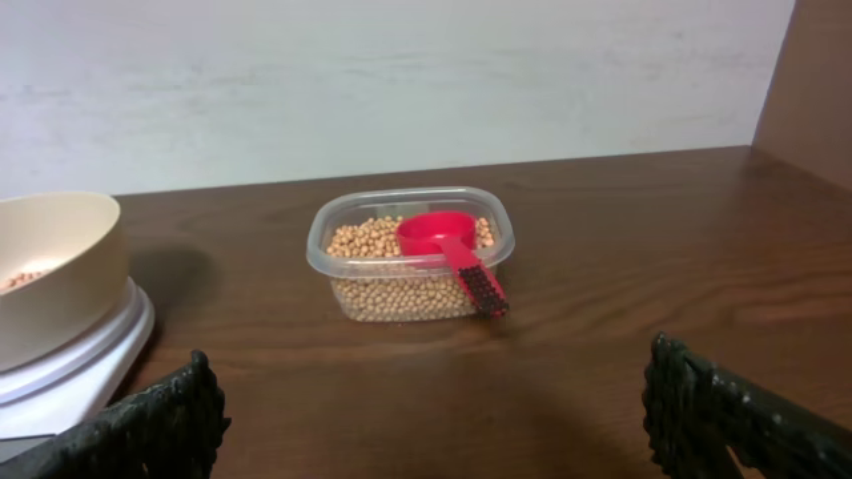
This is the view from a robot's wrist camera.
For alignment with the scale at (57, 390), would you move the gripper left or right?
left
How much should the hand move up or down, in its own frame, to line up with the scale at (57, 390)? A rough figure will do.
down: 14 centimetres
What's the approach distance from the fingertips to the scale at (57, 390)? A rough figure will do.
approx. 14 centimetres
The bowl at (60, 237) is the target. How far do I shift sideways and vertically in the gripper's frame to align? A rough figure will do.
left: 31 centimetres and down: 8 centimetres
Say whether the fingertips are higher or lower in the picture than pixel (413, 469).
higher
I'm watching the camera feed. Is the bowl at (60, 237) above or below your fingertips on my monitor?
above
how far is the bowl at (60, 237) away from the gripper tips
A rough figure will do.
approx. 41 centimetres
